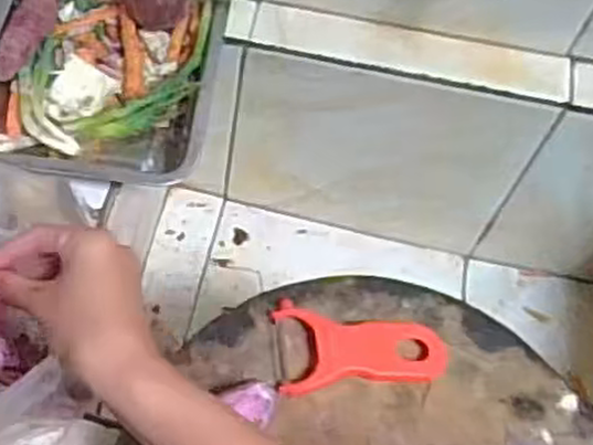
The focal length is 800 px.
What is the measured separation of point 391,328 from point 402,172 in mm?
353

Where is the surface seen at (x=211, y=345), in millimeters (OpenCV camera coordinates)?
(-61, 86, 566)

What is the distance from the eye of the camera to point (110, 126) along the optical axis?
690 mm

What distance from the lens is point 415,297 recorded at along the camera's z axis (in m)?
0.614

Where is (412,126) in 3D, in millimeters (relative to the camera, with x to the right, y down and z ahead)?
(111, -100, 871)

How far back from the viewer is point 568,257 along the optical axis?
0.985m

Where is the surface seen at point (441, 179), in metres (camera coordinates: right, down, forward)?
(0.144, -0.047, 0.910)

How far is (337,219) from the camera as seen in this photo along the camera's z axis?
980 millimetres

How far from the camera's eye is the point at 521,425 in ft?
1.888

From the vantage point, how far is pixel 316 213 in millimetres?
983

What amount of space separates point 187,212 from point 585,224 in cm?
43.7

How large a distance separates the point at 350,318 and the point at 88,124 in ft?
0.930

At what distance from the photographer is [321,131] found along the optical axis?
0.911m

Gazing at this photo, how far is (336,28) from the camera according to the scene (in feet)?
2.695

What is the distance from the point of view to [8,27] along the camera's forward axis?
0.701 metres
